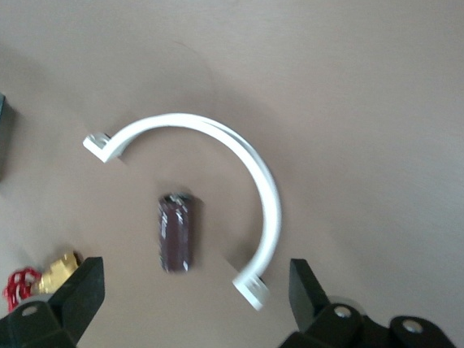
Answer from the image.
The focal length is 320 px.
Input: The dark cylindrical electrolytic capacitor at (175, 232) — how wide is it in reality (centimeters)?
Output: 2.9 centimeters
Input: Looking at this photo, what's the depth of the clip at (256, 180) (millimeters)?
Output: 230 millimeters
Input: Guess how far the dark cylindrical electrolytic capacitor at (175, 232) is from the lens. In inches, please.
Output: 10.1 inches
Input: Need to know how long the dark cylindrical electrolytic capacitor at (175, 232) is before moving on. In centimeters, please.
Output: 6.6 centimeters
